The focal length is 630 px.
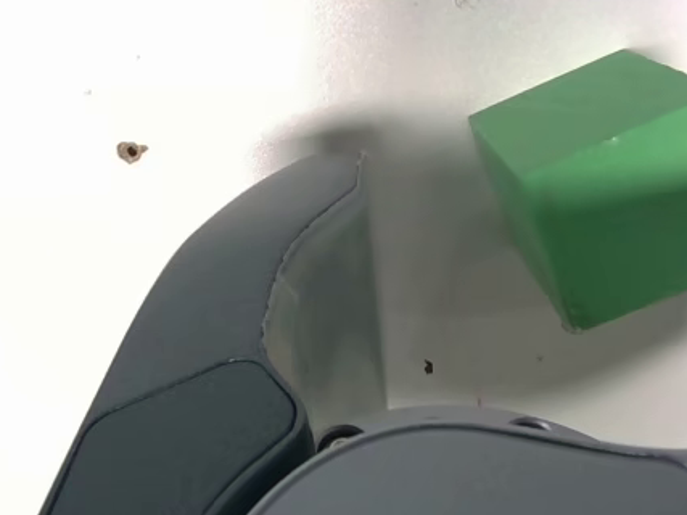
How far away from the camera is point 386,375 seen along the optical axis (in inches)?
7.20

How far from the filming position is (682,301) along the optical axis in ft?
0.581

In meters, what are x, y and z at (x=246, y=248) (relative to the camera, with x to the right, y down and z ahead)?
(-0.014, -0.001, 0.093)

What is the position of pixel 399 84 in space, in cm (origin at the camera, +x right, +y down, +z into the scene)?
(1.3, -4.0, 14.2)

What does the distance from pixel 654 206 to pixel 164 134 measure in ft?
0.347

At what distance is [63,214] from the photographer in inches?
6.02

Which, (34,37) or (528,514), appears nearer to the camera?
(528,514)

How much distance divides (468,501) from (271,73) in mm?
107

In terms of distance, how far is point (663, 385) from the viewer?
0.630 ft

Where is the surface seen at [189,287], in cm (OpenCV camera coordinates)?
(-2.1, 0.4, 8.8)

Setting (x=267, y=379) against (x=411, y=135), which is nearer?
(x=267, y=379)

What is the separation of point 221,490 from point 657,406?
6.87 inches

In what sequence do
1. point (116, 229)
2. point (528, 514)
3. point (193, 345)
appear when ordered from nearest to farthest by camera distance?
point (528, 514) → point (193, 345) → point (116, 229)

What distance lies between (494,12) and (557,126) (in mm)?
32

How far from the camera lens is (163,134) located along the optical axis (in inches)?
5.69

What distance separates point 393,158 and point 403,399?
7.6 cm

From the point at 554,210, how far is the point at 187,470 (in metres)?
0.081

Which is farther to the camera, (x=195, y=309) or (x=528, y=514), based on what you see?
(x=195, y=309)

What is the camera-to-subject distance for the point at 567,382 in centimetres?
18.9

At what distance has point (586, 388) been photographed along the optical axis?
0.191m

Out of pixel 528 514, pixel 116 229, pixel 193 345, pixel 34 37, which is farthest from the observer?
pixel 116 229

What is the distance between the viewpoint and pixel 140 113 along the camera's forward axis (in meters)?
0.142

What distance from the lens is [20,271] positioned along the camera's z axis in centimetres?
15.9
